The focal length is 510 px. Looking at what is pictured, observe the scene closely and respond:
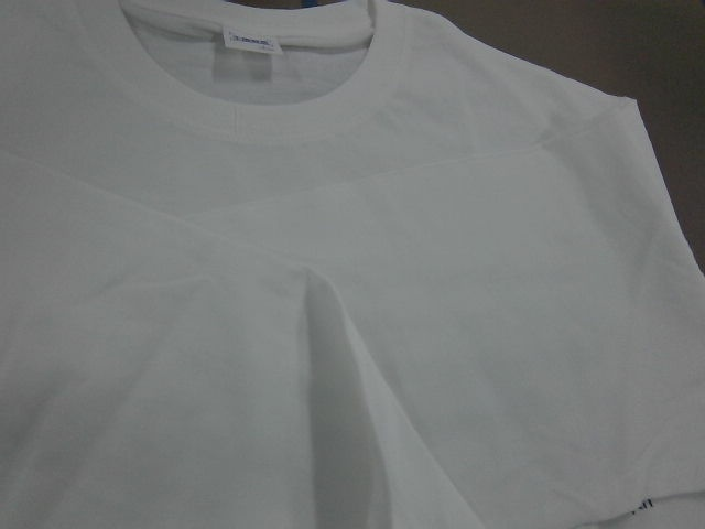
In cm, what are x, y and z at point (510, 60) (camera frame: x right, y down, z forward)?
(10.9, -14.4, 35.5)

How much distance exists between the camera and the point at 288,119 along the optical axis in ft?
0.905

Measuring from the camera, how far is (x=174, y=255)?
225 mm

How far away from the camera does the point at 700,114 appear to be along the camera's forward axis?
1.319 feet

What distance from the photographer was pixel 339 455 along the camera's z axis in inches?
8.19

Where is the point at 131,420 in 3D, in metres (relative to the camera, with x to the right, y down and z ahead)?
(-0.083, 0.057, 0.192)

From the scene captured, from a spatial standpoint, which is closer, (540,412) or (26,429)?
(26,429)

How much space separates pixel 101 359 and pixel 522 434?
18.4 cm

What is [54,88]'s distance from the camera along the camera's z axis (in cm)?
24.1

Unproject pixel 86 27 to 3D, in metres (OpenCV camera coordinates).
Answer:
(-0.136, -0.123, 0.260)

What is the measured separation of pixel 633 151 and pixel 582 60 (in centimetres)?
9.9

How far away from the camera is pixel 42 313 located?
0.199m

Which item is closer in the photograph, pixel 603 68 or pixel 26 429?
pixel 26 429

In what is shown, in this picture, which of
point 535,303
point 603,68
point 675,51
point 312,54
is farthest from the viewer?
point 675,51

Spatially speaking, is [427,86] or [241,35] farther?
[427,86]

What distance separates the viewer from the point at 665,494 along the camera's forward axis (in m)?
0.241

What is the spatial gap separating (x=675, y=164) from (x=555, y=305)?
0.179 meters

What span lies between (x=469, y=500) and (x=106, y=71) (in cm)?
26.3

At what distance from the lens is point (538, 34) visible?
380mm

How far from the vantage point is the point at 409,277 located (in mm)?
256

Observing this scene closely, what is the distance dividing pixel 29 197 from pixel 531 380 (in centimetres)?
24.2

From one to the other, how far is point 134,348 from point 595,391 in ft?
0.709

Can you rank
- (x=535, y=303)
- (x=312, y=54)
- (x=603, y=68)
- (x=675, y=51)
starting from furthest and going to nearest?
(x=675, y=51)
(x=603, y=68)
(x=312, y=54)
(x=535, y=303)
